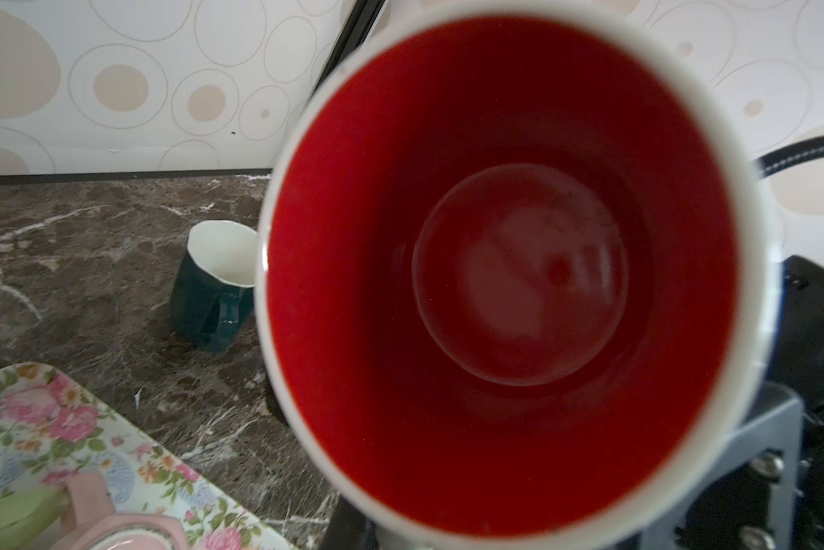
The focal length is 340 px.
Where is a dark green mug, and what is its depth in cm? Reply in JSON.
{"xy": [213, 291], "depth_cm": 30.2}
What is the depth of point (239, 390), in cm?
36.0
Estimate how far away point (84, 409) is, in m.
0.267
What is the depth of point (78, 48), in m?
0.359
